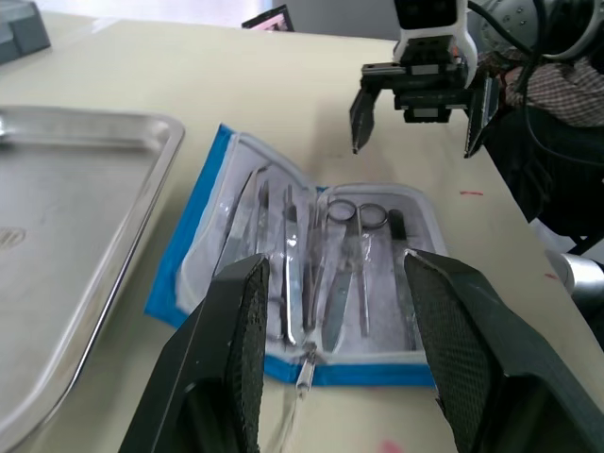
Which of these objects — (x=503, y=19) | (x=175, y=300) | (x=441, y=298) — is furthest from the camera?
(x=503, y=19)

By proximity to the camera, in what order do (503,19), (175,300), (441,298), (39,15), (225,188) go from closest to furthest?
(441,298), (175,300), (225,188), (503,19), (39,15)

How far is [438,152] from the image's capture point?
0.38 metres

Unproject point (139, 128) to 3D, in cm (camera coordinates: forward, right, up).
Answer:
(32.7, -14.6, 8.7)

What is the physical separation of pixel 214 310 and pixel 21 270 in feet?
0.76

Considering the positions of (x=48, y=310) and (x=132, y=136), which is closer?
(x=48, y=310)

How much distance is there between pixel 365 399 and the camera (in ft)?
0.62

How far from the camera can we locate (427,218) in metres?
0.29

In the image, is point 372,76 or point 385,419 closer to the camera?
point 385,419

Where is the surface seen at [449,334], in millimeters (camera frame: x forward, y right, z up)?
(73, 29, -21)

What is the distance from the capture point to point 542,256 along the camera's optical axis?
278mm

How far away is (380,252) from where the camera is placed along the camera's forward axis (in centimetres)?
25.9

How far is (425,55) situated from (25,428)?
312 mm

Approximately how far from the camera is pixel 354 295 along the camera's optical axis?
0.23 metres

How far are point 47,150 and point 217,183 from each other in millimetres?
214

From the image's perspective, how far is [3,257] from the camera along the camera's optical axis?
0.24 m

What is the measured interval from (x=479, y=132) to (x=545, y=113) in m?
0.72

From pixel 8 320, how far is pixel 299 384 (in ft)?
0.55

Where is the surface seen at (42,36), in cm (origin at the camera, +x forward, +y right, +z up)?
(52.9, -37.7, 27.5)

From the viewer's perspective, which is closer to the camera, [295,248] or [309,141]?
[295,248]

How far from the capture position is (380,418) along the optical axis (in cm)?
18.3

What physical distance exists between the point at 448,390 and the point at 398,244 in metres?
0.20

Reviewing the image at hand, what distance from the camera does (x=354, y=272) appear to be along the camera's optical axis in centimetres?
24.4
